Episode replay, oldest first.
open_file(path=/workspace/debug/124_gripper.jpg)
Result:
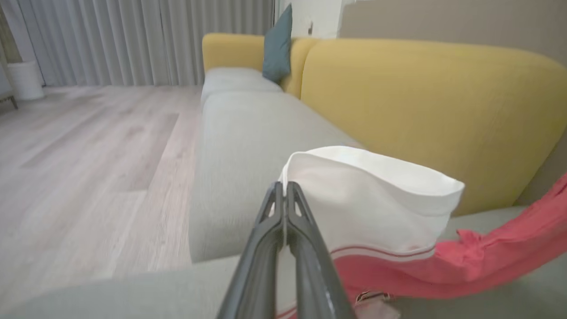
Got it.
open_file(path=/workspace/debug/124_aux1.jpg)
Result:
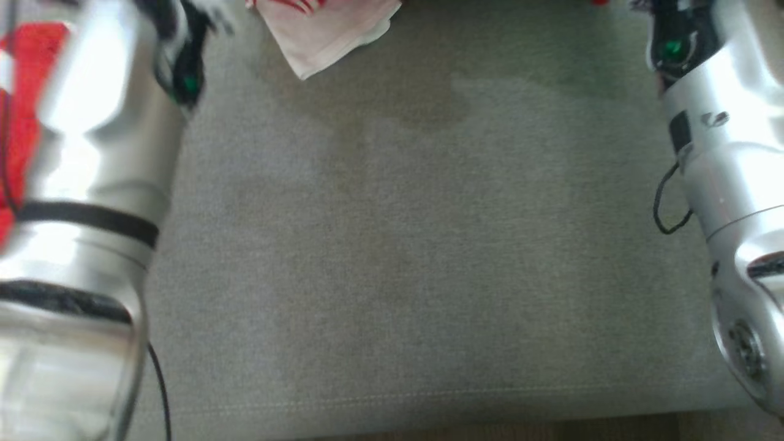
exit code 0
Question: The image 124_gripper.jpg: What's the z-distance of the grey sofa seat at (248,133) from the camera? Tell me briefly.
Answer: Along the camera's viewing axis, the grey sofa seat at (248,133) is 734 millimetres out.

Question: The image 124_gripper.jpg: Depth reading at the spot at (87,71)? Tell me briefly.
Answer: Along the camera's viewing axis, the spot at (87,71) is 2815 millimetres out.

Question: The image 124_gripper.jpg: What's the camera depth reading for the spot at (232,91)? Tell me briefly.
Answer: Looking through the camera, the spot at (232,91) is about 1344 millimetres away.

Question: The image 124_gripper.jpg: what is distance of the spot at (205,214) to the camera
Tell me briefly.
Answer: The range from the camera to the spot at (205,214) is 442 millimetres.

